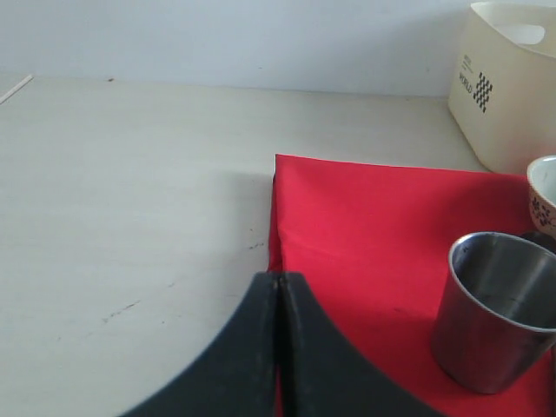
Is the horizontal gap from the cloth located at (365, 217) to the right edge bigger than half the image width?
no
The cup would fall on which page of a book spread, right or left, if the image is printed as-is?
right
